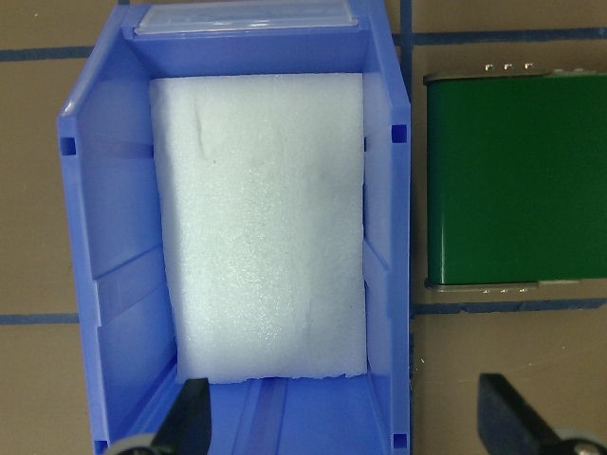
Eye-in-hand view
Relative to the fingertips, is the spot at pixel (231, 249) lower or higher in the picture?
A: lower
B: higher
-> B
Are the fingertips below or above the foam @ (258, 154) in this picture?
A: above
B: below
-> B
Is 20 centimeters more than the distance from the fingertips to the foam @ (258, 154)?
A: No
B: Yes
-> A
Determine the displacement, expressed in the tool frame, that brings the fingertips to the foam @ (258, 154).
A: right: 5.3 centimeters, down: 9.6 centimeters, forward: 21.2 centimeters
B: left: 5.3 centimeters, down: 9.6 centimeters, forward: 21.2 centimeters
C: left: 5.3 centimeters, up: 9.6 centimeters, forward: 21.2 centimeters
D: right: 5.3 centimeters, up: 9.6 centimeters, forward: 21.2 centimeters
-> C
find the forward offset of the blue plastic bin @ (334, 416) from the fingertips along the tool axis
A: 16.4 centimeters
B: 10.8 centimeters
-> A
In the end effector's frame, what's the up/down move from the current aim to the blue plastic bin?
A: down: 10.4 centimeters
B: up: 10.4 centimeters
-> A
